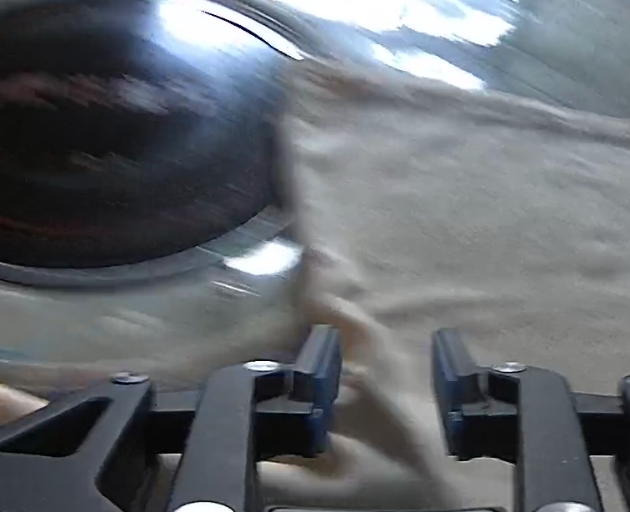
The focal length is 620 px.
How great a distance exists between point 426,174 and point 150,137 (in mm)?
128

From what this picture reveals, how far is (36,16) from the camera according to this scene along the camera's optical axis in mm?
317

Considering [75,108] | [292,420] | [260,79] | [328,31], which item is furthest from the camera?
[328,31]

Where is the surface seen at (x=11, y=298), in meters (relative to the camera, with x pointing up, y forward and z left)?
(-0.017, 0.194, 0.104)

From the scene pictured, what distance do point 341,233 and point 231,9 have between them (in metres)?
0.202

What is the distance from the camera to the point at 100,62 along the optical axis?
299 mm

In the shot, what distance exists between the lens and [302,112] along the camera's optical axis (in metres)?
0.292

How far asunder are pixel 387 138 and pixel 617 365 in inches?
5.96

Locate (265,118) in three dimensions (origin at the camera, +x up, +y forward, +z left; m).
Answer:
(0.066, 0.297, 0.025)

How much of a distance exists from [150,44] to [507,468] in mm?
275

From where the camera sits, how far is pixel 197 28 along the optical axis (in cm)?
34.4

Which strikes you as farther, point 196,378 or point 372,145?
point 372,145

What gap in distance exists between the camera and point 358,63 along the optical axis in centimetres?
34.7

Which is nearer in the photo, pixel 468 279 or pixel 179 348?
pixel 179 348

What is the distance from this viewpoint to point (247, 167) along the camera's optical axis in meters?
0.270

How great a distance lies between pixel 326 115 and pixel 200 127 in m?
0.062

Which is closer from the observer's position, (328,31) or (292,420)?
(292,420)

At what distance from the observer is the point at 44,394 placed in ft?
0.567

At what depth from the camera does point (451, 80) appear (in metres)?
0.362

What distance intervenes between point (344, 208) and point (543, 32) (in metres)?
0.322

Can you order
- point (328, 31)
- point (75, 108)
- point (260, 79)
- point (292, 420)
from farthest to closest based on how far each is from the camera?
1. point (328, 31)
2. point (260, 79)
3. point (75, 108)
4. point (292, 420)

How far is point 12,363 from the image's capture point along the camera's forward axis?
0.578 ft

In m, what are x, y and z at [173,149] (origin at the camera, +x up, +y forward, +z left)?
(0.046, 0.267, 0.063)
